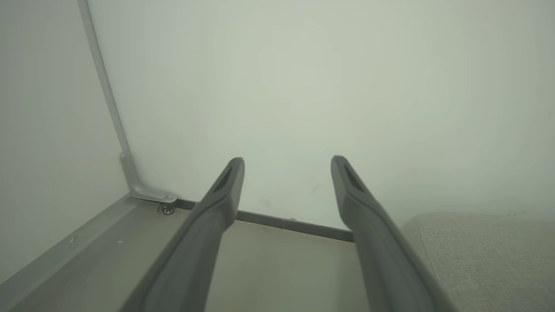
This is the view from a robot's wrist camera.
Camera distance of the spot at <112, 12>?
Roughly 71.8 cm from the viewpoint.
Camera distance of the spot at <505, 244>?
Roughly 32.3 cm from the viewpoint.
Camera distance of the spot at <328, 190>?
Roughly 76.1 cm from the viewpoint.
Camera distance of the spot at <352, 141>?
Roughly 66.5 cm from the viewpoint.
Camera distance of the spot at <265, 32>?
Roughly 60.7 cm from the viewpoint.
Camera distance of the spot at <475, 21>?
Roughly 47.1 cm from the viewpoint.
